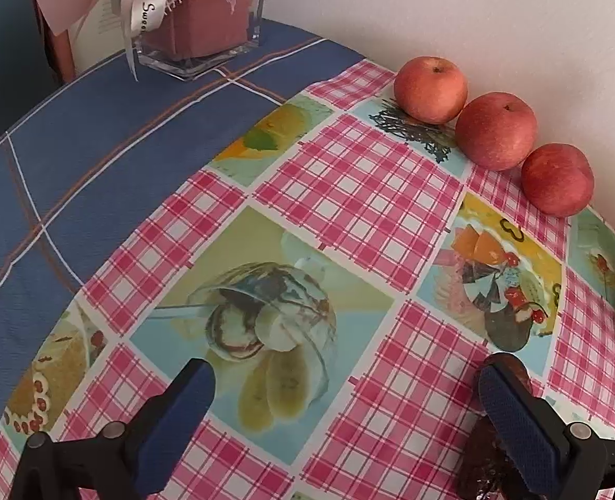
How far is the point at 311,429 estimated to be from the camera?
150 mm

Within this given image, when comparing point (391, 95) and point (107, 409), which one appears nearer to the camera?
point (107, 409)

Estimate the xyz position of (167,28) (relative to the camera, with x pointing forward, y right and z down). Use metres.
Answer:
(0.241, -0.146, -0.219)

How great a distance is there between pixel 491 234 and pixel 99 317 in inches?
11.15

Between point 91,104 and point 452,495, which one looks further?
point 91,104

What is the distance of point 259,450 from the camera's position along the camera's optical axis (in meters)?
0.142

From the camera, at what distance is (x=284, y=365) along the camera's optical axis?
0.166m

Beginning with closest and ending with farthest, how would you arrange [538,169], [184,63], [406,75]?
[538,169]
[406,75]
[184,63]

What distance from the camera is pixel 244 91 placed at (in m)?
0.280

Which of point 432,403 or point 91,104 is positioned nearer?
point 432,403

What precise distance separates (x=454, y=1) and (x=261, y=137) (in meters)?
0.258

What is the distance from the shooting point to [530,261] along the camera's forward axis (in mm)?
215

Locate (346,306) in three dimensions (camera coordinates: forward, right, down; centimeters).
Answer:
(18.5, 2.3, 3.3)

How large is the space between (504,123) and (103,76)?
0.435 metres

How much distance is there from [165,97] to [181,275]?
7.69 inches

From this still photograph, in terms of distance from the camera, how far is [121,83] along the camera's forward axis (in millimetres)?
281

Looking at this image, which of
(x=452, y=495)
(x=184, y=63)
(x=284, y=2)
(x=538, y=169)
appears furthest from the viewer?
(x=284, y=2)

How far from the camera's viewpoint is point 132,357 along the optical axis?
0.515 ft

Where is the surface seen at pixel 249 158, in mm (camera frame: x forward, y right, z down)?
(233, -45, -68)

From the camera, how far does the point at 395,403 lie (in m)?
0.159

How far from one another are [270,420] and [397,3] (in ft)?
1.358

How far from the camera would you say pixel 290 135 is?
0.247 m

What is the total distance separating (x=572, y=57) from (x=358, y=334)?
1.122 feet
